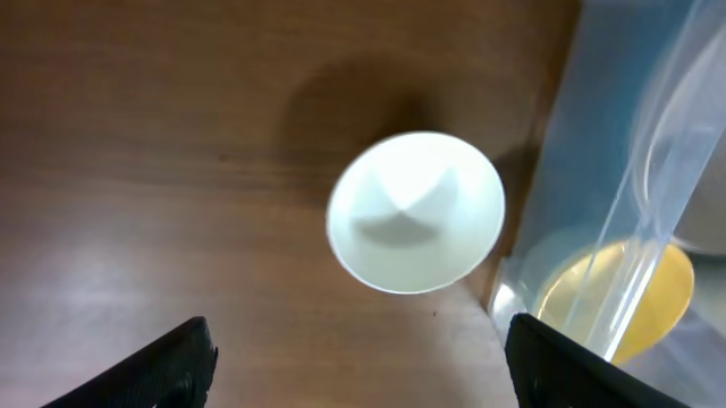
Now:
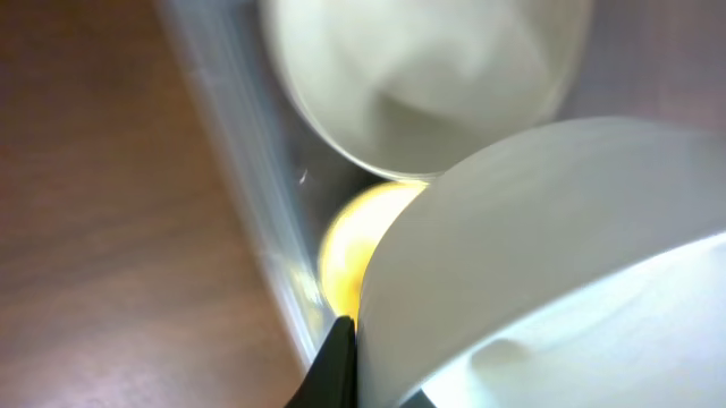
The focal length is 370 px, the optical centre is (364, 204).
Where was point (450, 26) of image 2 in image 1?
out of view
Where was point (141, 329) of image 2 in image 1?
[323, 261]
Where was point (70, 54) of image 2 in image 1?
out of view
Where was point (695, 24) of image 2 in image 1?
out of view
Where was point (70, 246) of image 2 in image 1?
[303, 165]
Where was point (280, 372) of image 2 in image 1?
[413, 338]
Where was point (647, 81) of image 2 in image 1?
out of view
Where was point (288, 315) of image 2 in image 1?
[448, 295]
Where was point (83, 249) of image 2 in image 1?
[313, 172]
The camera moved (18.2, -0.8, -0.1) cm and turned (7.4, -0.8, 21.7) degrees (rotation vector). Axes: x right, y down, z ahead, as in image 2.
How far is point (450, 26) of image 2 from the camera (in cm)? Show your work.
Same point in image 1: out of view, so can't triangulate
Depth by eye ~ 27.1 cm
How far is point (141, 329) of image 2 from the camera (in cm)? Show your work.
Same point in image 1: (323, 261)
Lens distortion: small
With the camera's turn undone = (323, 261) rotated by (-7.4, 0.8, -21.7) degrees = (361, 321)
Shift in x = 361 - 141 = 220 px
Pixels from centre = 361 - 364 = -3 px
Depth = (focal length * move right - pixels from centre * move ahead) / shift = (370 * 18.2 - (-3) * (-0.1)) / 220 = (6734 - 0.3) / 220 = 6733.7 / 220 = 30.6 cm
